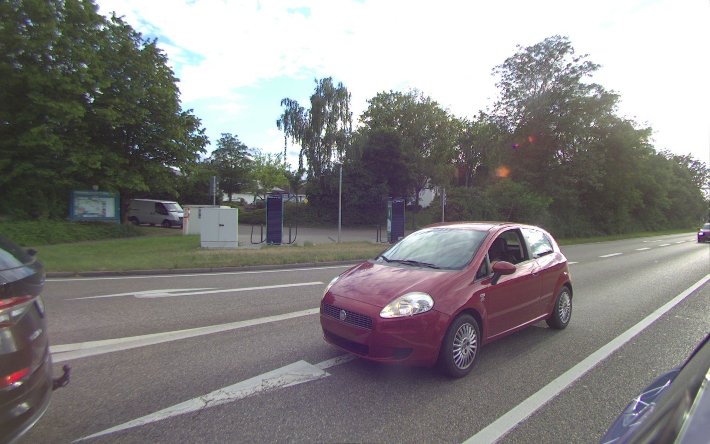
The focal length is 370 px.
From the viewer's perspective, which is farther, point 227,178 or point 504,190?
point 227,178

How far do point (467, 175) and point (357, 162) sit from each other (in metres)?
24.9

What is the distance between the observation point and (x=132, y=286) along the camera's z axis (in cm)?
769

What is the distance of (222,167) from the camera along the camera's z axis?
44061 millimetres

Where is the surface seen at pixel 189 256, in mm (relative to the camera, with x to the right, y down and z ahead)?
(-5328, 1230, 12180)

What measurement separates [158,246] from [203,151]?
32.5 ft

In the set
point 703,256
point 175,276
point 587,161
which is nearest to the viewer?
point 175,276

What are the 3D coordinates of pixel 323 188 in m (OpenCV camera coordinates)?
(-2.60, -2.68, 35.40)

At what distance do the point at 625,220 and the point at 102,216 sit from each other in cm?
5102

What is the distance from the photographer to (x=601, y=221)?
38.8 meters

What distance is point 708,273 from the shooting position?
34.0 ft

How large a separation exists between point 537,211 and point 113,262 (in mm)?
27631

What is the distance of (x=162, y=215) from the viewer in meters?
27.3

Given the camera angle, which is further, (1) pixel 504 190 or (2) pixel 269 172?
(2) pixel 269 172

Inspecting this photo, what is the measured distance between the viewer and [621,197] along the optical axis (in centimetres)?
4093

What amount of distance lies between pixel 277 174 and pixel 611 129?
5195 cm

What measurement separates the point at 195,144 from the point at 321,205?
14446mm

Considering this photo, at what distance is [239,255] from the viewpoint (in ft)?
39.8

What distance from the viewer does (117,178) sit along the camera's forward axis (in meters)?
18.5

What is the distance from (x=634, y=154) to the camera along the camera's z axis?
35.8 meters

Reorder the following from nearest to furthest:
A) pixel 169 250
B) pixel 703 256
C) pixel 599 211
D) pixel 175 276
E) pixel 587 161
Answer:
pixel 175 276 → pixel 169 250 → pixel 703 256 → pixel 587 161 → pixel 599 211

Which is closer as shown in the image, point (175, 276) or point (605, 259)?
point (175, 276)

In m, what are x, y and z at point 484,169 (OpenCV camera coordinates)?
(19.90, -6.82, 54.29)
